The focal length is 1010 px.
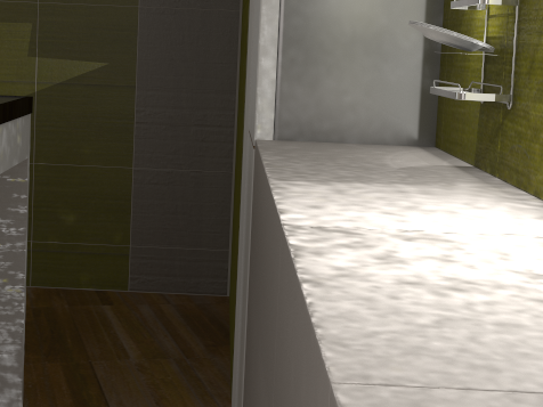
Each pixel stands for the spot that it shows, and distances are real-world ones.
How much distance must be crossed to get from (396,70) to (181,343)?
7.37 feet

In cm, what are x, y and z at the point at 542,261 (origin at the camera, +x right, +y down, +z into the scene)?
(32, 7, 125)

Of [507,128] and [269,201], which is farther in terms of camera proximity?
[507,128]

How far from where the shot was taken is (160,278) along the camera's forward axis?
535 centimetres

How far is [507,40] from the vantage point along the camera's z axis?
2001 mm

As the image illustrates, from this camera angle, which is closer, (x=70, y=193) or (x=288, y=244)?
(x=288, y=244)

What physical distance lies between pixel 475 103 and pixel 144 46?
3173 millimetres

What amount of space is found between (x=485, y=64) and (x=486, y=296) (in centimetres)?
120

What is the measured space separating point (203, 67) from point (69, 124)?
2.50ft

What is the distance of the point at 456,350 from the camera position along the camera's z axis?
0.86 meters

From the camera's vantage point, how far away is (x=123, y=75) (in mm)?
5172

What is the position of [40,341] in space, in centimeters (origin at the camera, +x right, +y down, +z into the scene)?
(-101, 60, 441)

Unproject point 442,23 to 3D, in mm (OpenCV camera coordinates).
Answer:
(434, -460, 2588)

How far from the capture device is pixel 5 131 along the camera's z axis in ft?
9.23

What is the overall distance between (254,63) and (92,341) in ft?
6.81

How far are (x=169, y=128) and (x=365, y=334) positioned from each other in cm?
441

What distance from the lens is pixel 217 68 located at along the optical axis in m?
5.19

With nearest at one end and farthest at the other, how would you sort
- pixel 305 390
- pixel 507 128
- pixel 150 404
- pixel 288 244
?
pixel 305 390, pixel 288 244, pixel 507 128, pixel 150 404

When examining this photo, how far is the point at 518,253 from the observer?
1287mm

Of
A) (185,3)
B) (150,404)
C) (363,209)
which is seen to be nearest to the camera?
(363,209)

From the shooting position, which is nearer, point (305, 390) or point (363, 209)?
point (305, 390)

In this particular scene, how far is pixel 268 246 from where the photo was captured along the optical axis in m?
1.72

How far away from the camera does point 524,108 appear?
1879 mm
